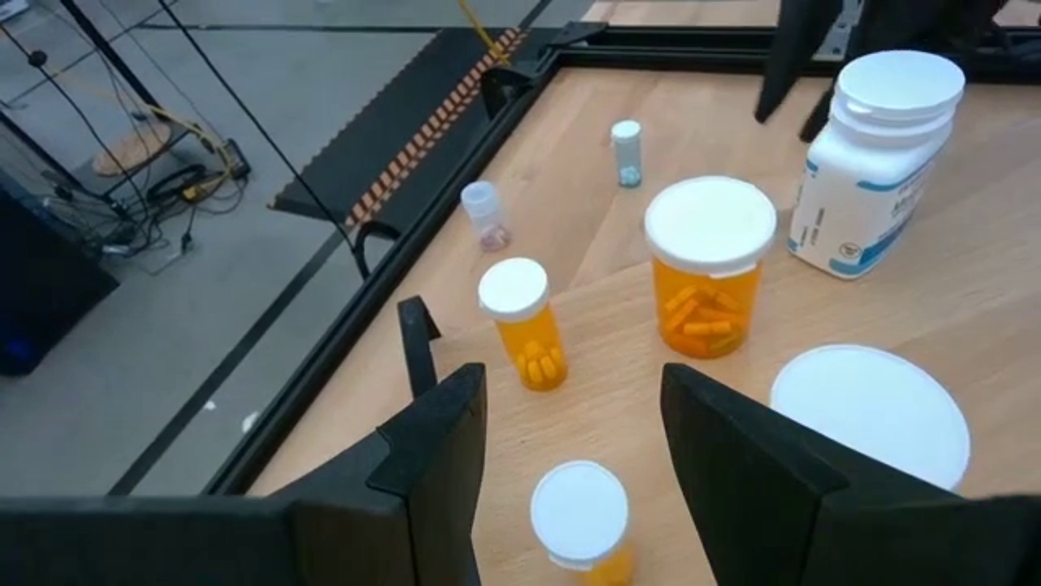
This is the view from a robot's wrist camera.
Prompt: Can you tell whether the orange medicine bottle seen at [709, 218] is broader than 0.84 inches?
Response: yep

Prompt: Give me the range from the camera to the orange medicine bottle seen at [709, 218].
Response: 7.3 inches

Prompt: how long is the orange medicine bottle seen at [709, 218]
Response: 2.9 inches

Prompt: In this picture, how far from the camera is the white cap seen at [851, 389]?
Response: 5.4 inches

